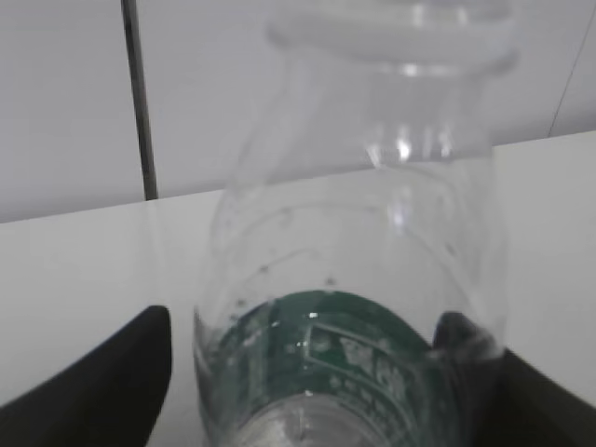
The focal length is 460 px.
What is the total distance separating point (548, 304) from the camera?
246 mm

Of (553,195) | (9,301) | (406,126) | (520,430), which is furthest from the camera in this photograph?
(406,126)

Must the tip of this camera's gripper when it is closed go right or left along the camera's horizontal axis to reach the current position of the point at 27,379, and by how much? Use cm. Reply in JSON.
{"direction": "left", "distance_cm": 11.1}

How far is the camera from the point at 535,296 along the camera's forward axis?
25.1cm

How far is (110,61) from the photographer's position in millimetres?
266

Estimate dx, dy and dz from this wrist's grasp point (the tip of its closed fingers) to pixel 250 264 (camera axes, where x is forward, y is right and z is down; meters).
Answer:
(0.138, -0.030, 0.000)

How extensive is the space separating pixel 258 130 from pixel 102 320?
171 mm

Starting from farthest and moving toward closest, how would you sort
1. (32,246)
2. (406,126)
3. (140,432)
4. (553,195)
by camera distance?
1. (406,126)
2. (553,195)
3. (32,246)
4. (140,432)

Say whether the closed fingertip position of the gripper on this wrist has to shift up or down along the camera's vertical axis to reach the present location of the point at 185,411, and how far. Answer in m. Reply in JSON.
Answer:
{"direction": "down", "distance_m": 0.047}

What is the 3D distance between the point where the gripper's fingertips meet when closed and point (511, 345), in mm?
145

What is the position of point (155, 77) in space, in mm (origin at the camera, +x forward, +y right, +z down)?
(279, -87, -79)

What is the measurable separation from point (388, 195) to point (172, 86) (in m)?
0.170

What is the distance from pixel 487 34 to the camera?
377 millimetres

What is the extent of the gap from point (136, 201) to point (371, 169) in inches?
7.20

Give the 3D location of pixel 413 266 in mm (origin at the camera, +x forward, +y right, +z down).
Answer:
(273, 68, 35)

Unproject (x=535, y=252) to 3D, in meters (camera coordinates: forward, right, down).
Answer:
(0.286, 0.147, 0.028)

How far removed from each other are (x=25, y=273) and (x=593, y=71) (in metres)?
0.521

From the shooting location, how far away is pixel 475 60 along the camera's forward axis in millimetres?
386

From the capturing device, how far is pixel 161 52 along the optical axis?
274 millimetres

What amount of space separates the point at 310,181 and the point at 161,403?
0.247 metres

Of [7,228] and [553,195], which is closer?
[7,228]

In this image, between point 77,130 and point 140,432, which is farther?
point 77,130

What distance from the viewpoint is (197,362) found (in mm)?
197

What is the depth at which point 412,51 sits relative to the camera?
1.158 feet

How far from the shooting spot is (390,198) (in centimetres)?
33.7

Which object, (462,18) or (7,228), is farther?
(462,18)
